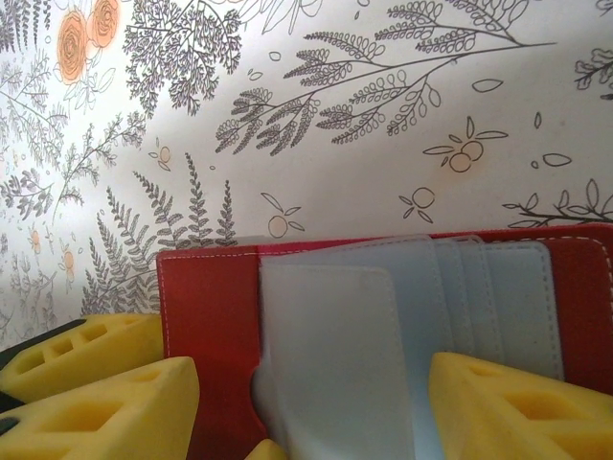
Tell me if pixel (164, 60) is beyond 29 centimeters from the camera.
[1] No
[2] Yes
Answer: [1] No
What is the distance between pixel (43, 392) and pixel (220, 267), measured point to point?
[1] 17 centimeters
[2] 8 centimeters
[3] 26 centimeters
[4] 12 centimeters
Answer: [2] 8 centimeters
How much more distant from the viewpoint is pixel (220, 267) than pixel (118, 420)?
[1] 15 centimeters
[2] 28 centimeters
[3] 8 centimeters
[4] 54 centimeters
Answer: [3] 8 centimeters
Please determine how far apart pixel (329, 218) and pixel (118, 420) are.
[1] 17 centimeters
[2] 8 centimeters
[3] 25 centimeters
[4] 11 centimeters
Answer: [2] 8 centimeters
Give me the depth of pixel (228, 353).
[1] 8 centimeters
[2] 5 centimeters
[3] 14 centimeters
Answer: [3] 14 centimeters
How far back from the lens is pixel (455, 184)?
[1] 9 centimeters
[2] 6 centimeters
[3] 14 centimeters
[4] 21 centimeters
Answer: [1] 9 centimeters
